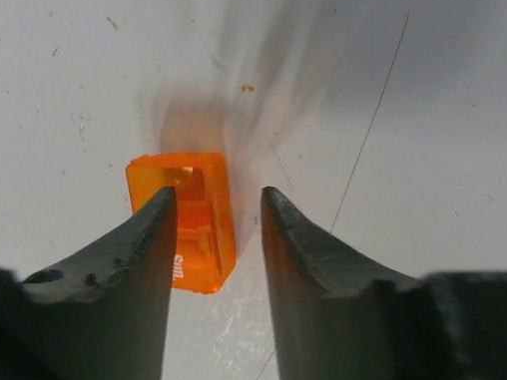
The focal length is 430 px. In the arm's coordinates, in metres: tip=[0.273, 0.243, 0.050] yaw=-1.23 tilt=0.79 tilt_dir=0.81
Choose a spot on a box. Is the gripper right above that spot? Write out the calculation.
Box: pixel (193, 176)
Spot straight below the gripper: (254, 171)
Gap right in the picture ~ -0.018 m
Gap up in the picture ~ 0.001 m
Picture right, in the arm's axes = (cos(yaw), sin(yaw)) = (cos(-1.23), sin(-1.23)) = (0.334, -0.942)
Picture up, in the arm's axes = (-sin(yaw), cos(yaw)) = (0.942, 0.334)
Move = gap right * picture right + gap up * picture up = -0.018 * (0.334, -0.942) + 0.001 * (0.942, 0.334) = (-0.005, 0.017) m
Target = tip + move = (0.273, 0.243) + (-0.005, 0.017) = (0.268, 0.260) m
Distance to move = sqrt((-0.005)**2 + 0.017**2) = 0.018 m
Lined up (within 0.02 m)? 0.018 < 0.02, so yes
